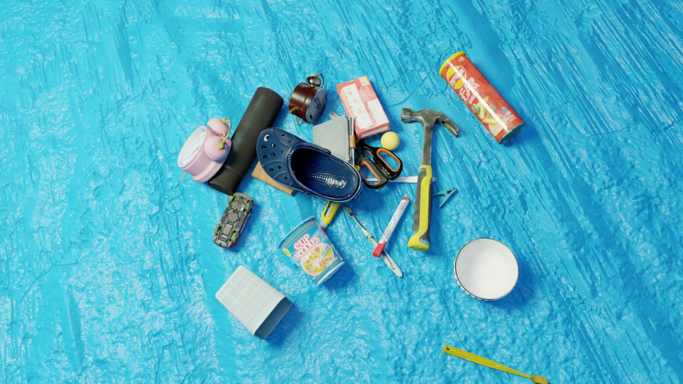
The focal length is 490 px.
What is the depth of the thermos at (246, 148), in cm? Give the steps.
Opposite edges: (272, 90), (219, 191)
True size across the view ~ 25.0 cm
Size in pixels = sqrt((272 - 219)**2 + (191 - 90)**2) = 114 px
Depth = focal length * true size / size in pixels = 490 * 25.0 / 114 = 107.5 cm
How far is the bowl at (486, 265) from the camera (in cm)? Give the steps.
Opposite edges: (453, 269), (518, 269)
True size across the view ~ 12.4 cm
Size in pixels = 518 - 453 = 65 px
Depth = focal length * true size / size in pixels = 490 * 12.4 / 65 = 93.5 cm
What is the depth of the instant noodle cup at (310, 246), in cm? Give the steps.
Opposite edges: (292, 229), (335, 272)
True size across the view ~ 11.9 cm
Size in pixels = sqrt((335 - 292)**2 + (272 - 229)**2) = 61 px
Depth = focal length * true size / size in pixels = 490 * 11.9 / 61 = 95.6 cm
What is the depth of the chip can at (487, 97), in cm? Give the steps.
Opposite edges: (448, 58), (515, 135)
True size across the view ~ 22.2 cm
Size in pixels = sqrt((515 - 448)**2 + (135 - 58)**2) = 102 px
Depth = focal length * true size / size in pixels = 490 * 22.2 / 102 = 106.6 cm
